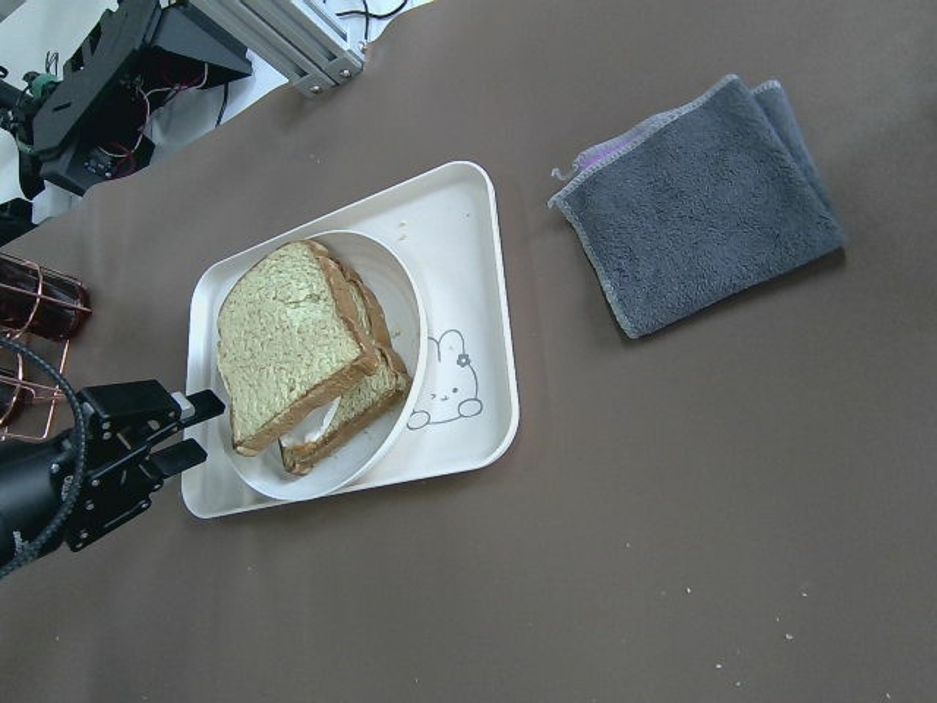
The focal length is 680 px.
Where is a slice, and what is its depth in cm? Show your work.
Position in the image: (295, 344)
Endpoints: (224, 380), (350, 293)
Apparent size = sqrt((350 - 224)^2 + (380 - 293)^2) = 153 px
Real size: about 11.2 cm
Distance from the camera = focal length * real size / apparent size = 680 * 11.2 / 153 = 49.8 cm
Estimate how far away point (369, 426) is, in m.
0.478
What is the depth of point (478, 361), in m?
0.447
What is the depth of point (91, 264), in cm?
73.4
